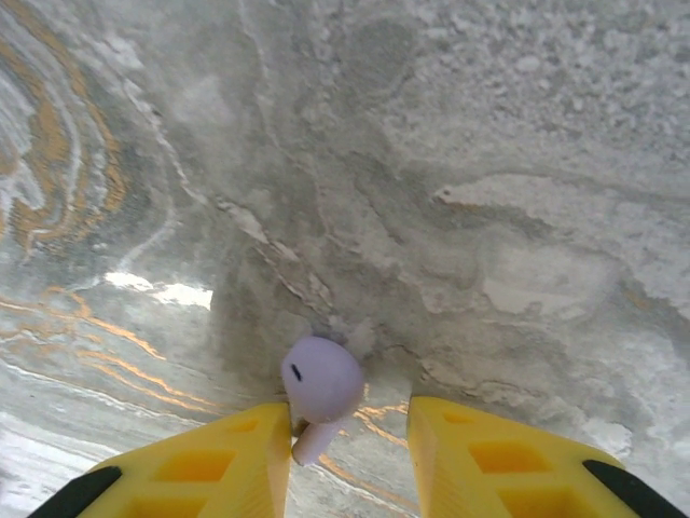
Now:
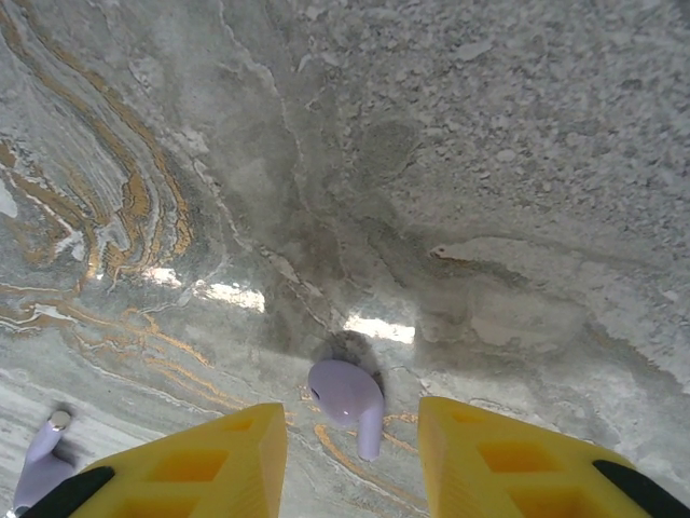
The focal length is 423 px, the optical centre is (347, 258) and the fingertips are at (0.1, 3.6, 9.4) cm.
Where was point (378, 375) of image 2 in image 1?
[369, 358]
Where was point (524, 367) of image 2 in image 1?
[545, 339]
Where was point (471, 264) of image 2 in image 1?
[483, 211]
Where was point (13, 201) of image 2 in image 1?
out of view
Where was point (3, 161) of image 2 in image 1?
out of view
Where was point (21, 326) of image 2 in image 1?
out of view
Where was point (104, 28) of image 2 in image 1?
out of view
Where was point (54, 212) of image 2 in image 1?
out of view
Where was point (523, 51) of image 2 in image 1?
out of view
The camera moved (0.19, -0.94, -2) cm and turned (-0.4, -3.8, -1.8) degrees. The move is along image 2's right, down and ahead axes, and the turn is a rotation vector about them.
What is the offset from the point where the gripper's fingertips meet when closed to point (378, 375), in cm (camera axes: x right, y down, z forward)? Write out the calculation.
Match in image 1: (369, 358)
Lens distortion: small
Without the rotation = (369, 358) rotated by (0.4, 3.8, 1.8) degrees = (394, 357)
Parallax in y = 357 − 375 = -18 px
Pixels from centre = 357 − 258 = 99 px
Depth = (focal length × move down − pixels from centre × move ahead) ÷ parallax = (423 × (-0.94) − 99 × (-2)) ÷ (-18) = (-397.62 − (-198)) ÷ (-18) = -199.62 ÷ (-18) = 11.1 cm
Right of the camera = (x − centre x) × depth ÷ focal length = (378 − 347) × 11.1 ÷ 423 = 0.8 cm
Down from the camera = (y − centre y) × depth ÷ focal length = (375 − 258) × 11.1 ÷ 423 = 3.1 cm
From the fingertips = (right, down, depth) − fingertips = (0.8, 3.1, 11.1) − (0.1, 3.6, 9.4) = (0.7, -0.5, 1.7) cm
Between the fingers? no
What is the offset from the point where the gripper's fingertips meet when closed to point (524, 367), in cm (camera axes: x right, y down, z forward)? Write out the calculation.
Match in image 1: (545, 339)
Lens distortion: small
Without the rotation = (545, 339) rotated by (0.4, 3.8, 1.8) degrees = (577, 345)
Parallax in x = 577 − 524 = 53 px
Pixels from centre = 577 − 347 = 230 px
Depth = (focal length × move right − pixels from centre × move ahead) ÷ parallax = (423 × 0.19 − 230 × (-2)) ÷ 53 = (80.37 − (-460)) ÷ 53 = 540.37 ÷ 53 = 10.2 cm
Right of the camera = (x − centre x) × depth ÷ focal length = (524 − 347) × 10.2 ÷ 423 = 4.3 cm
Down from the camera = (y − centre y) × depth ÷ focal length = (367 − 258) × 10.2 ÷ 423 = 2.6 cm
From the fingertips = (right, down, depth) − fingertips = (4.3, 2.6, 10.2) − (0.1, 3.6, 9.4) = (4.2, -1.0, 0.8) cm
Between the fingers? maybe
